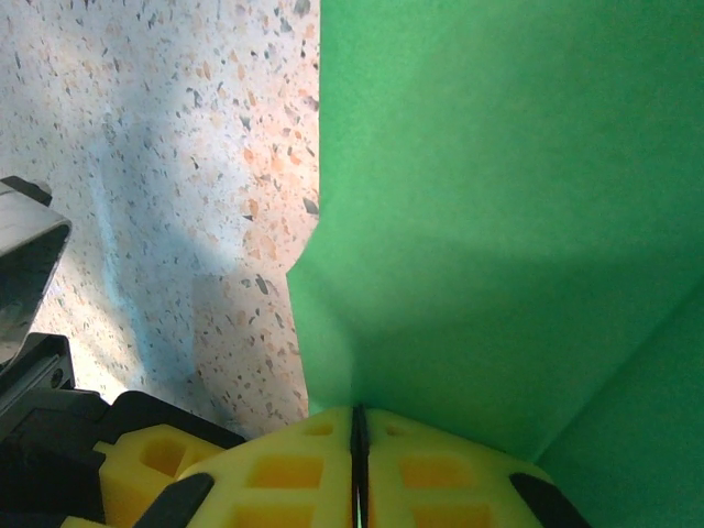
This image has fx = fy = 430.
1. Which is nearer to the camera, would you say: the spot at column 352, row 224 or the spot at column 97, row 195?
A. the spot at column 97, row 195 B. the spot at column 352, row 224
B.
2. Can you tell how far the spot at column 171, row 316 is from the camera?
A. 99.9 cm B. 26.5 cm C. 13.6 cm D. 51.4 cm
C.
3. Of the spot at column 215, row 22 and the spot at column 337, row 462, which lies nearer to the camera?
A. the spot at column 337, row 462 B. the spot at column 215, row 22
A.
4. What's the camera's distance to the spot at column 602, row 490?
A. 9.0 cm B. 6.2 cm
B.
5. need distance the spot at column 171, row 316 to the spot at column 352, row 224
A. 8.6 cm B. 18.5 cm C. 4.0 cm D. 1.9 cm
A.
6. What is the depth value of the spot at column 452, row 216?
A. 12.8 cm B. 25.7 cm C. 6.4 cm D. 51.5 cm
C.
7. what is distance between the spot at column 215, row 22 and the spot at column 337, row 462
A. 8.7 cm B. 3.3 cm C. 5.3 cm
A.
